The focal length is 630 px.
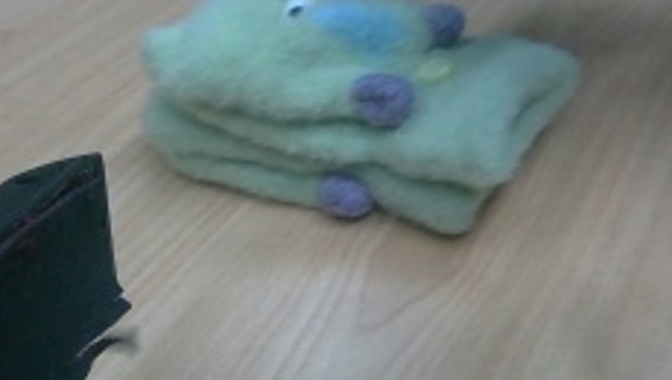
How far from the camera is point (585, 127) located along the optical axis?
0.20 m

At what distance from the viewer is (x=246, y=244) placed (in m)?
0.18

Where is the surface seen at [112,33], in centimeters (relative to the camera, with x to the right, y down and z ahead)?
(-9.9, -6.9, 27.7)

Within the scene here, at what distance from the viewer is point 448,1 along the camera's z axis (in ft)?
0.90

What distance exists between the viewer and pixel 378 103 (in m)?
0.16

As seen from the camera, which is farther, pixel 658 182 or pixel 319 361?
pixel 658 182

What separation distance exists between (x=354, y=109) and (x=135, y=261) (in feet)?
0.24

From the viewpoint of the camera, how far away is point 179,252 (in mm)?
178

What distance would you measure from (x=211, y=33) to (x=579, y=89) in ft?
0.43

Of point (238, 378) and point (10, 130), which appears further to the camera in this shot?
point (10, 130)

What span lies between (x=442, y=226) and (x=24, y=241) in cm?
11.6

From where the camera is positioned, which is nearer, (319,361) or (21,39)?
(319,361)

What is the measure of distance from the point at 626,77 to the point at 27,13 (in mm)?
267

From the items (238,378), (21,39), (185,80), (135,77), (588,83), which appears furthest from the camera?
(21,39)

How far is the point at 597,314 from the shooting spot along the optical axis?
0.502ft

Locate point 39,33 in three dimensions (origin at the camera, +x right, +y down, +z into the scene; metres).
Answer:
(-0.134, -0.071, 0.283)

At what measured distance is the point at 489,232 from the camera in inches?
6.88

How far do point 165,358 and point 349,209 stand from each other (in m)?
0.06

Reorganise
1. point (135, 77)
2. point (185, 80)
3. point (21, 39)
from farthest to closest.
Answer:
1. point (21, 39)
2. point (135, 77)
3. point (185, 80)

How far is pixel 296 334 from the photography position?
0.16 m

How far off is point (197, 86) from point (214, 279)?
0.05 m

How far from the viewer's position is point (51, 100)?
0.24 metres

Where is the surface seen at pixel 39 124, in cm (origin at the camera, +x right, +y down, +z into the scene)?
(-10.8, -2.4, 23.0)
